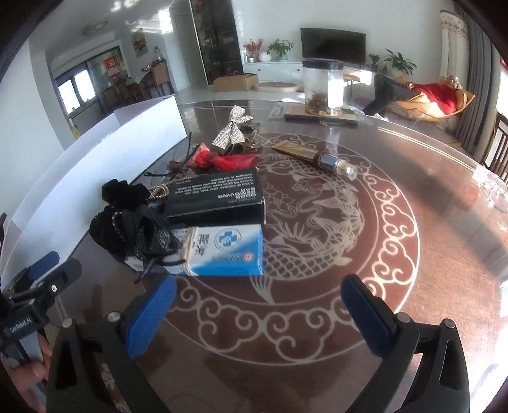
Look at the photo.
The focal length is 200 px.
1. Which side of the image would the black box at pixel (219, 197) move toward on its way to the gold pouch, the left or the right?
Right
2. To land on the blue-and-white box at pixel (229, 250), should the glittery silver bow move up or down on screen?
Down
3. Does sliding the glittery silver bow across to the blue-and-white box at pixel (229, 250) bring it closer to the camera or take it farther from the camera?
Closer
4. Is the blue-and-white box at pixel (229, 250) narrow enough to fit between fingers with a 3 cm opening? Return a boolean.
False
5. Answer farther or closer: relative to the camera, which way must the gold pouch move to reach the blue-and-white box at pixel (229, 250)?
Closer
6. In the image, is the glittery silver bow up or down from the black box at pixel (219, 197)?
Up
